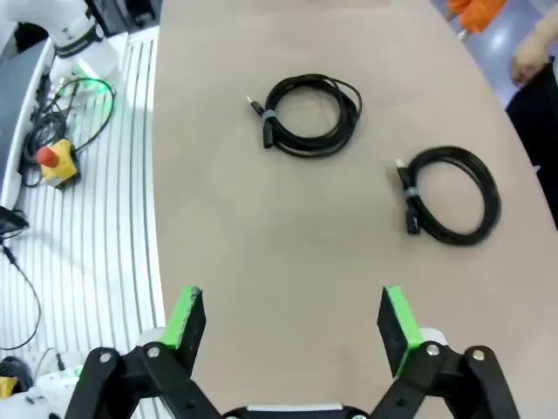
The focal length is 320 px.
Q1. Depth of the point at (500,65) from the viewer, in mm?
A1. Approx. 1630 millimetres

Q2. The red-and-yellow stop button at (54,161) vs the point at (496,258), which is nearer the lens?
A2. The point at (496,258)

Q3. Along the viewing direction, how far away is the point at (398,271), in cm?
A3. Approx. 36 centimetres

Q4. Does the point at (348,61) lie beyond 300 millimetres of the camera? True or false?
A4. True

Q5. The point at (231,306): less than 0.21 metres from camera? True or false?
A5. False

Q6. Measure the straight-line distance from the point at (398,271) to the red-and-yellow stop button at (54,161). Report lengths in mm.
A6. Approx. 658 millimetres

